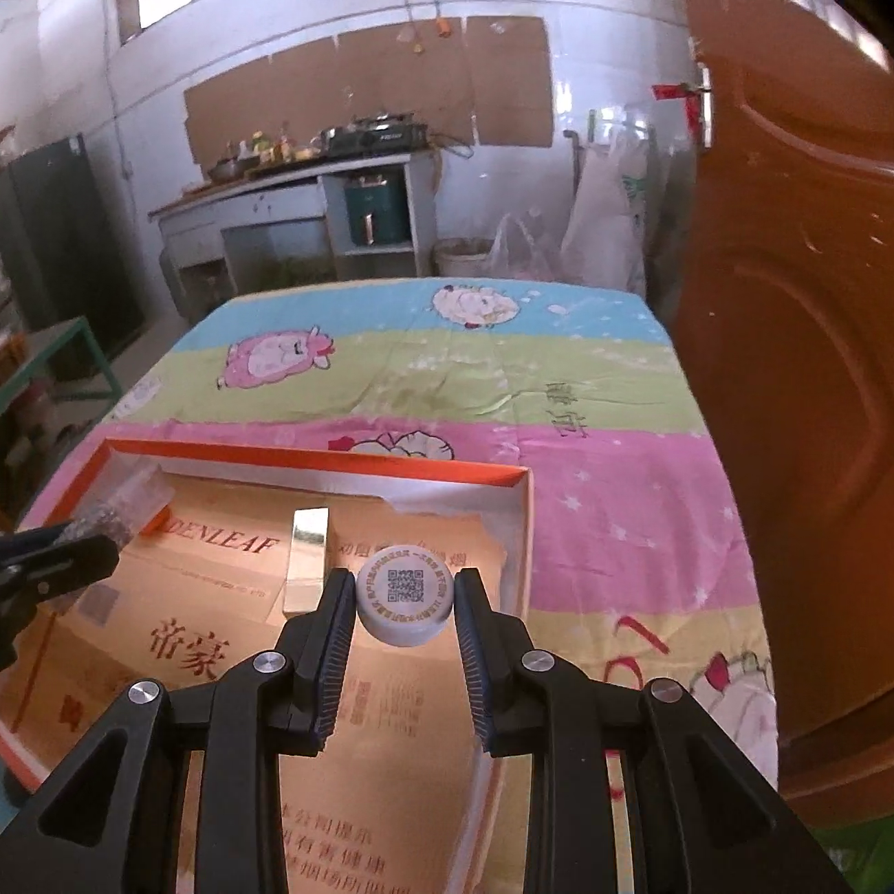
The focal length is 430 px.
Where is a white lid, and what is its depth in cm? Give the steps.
Location: (406, 588)
Endpoints: (404, 544), (404, 646)
Apparent size = 646 - 544 = 102 px
Physical size ≈ 3.0 cm
Distance = focal length · physical size / apparent size = 430 · 3.0 / 102 = 12.6 cm
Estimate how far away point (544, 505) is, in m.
0.22
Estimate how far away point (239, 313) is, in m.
0.48
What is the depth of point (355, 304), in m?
0.43
